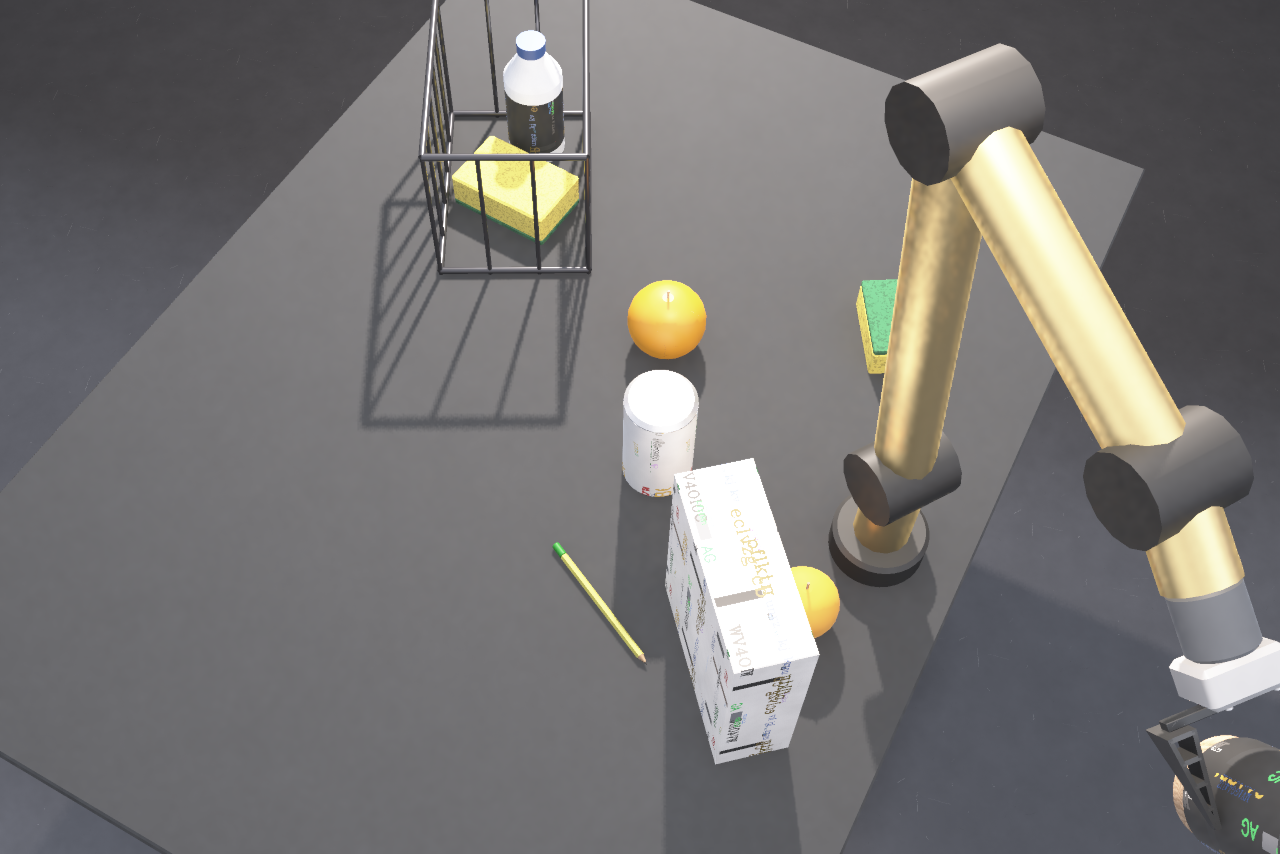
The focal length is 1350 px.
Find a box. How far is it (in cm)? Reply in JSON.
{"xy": [737, 611], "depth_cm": 99.1}
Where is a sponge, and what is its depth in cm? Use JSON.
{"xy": [516, 191], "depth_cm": 141.8}
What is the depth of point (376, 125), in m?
1.519
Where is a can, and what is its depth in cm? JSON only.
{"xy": [658, 431], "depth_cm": 117.1}
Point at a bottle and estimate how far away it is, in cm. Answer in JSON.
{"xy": [534, 97], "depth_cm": 140.7}
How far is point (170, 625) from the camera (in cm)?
119.3
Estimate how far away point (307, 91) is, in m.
2.416
